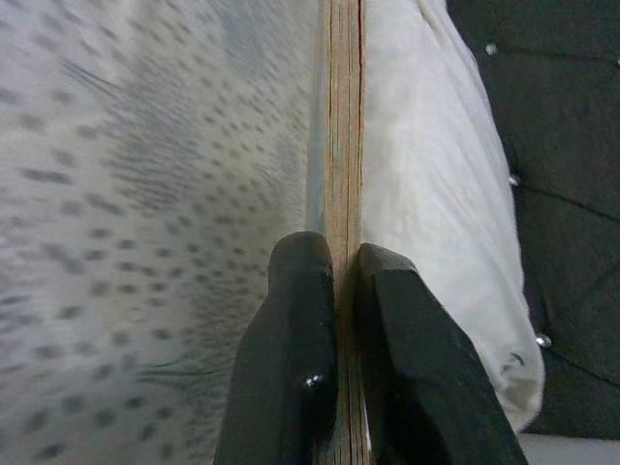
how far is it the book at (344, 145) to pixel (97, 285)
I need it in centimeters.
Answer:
13.9 cm.
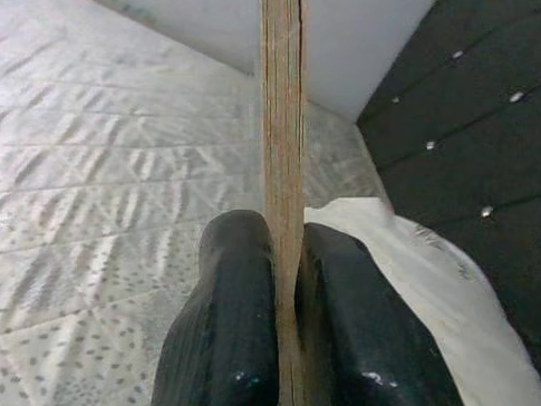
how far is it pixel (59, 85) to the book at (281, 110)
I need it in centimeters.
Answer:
83.0 cm.
